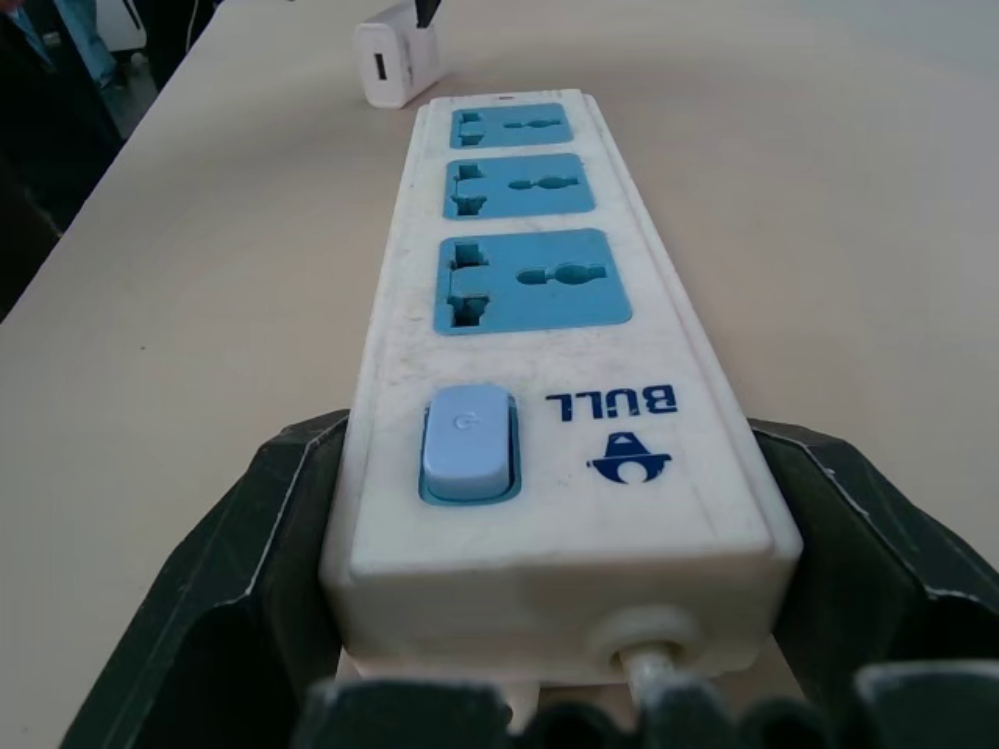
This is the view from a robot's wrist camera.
The pale blue switch — depth?
A: 4.7 inches
B: 3.0 inches
B
Along the viewing direction, how far away is the power strip?
A: 1.7 inches
B: 2.9 inches
B
How wide does the hand have to open to take the pale blue switch (inches)?
0.4 inches
Checking: how far is the white charger @ (397, 53) from my camera right now?
A: 4.3 inches
B: 6.9 inches
C: 11.1 inches
C
Between the white charger @ (397, 53) and the pale blue switch @ (465, 440), how far is it?
A: 10.3 inches
B: 18.9 inches
A
